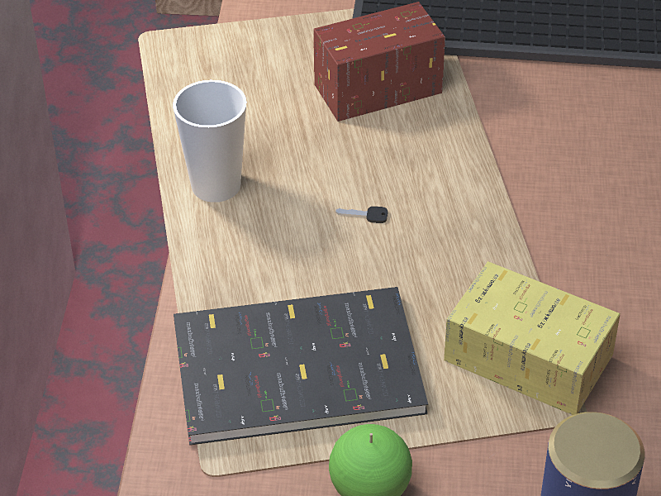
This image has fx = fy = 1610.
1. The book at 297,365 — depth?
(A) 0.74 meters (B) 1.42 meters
(B)
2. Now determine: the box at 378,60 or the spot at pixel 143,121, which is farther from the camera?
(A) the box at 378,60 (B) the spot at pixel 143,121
(B)
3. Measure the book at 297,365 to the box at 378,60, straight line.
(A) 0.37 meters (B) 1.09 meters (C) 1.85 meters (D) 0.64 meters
(A)
